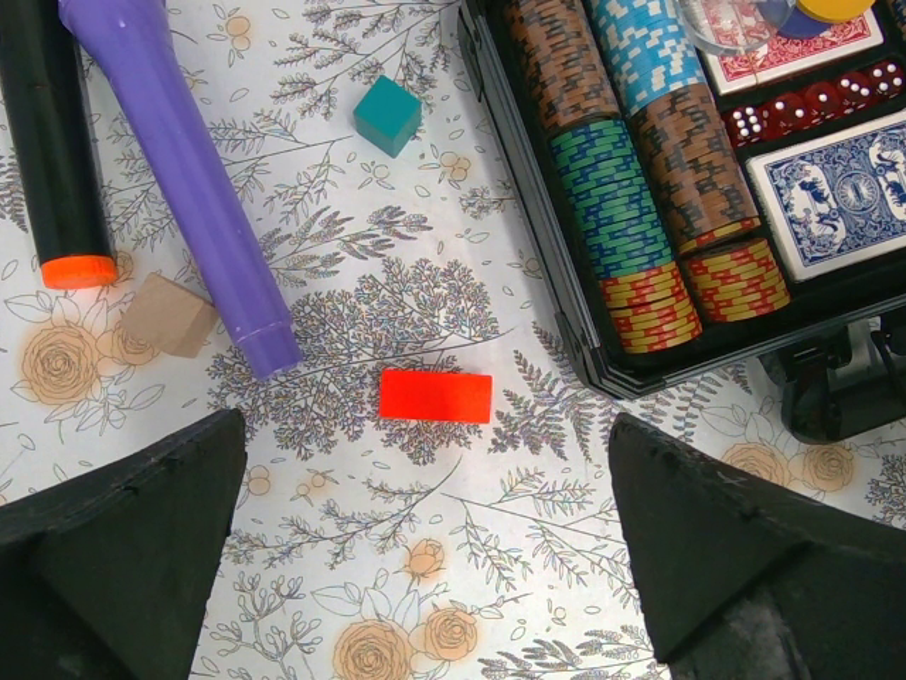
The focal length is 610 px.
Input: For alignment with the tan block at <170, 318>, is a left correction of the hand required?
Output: yes
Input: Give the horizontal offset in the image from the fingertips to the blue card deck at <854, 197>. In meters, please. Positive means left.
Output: -0.212
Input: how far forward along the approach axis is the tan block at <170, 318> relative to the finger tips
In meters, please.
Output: 0.112
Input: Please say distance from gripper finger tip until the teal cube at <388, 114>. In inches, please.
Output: 8.0
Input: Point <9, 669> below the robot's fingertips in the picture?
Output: yes
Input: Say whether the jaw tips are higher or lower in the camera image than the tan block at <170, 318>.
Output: lower
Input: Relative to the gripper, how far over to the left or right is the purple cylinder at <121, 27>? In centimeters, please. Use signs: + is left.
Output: 14.4
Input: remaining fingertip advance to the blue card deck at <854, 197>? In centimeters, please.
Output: 16.7
